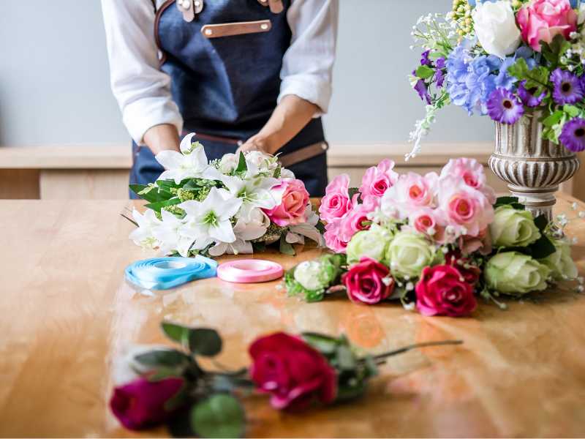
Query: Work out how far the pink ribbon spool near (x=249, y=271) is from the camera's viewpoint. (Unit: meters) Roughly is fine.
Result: 1.6
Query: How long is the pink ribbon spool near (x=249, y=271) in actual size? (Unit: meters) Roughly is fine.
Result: 0.1
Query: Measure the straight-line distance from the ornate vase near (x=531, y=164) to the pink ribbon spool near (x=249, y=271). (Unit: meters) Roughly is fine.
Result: 0.5
